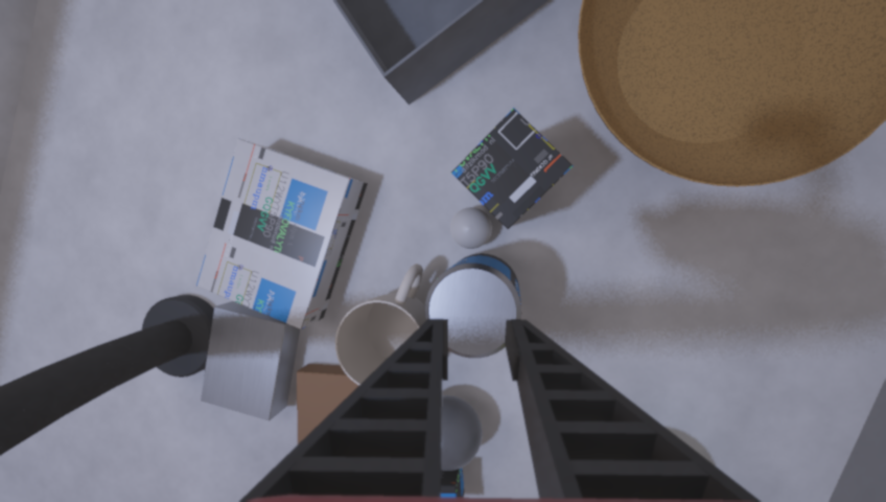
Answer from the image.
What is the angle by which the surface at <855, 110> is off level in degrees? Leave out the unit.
60
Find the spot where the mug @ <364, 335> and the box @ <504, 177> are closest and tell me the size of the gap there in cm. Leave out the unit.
8
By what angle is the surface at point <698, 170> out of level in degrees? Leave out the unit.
57
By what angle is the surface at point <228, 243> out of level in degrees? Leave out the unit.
0
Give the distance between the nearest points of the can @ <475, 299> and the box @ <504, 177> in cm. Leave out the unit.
3
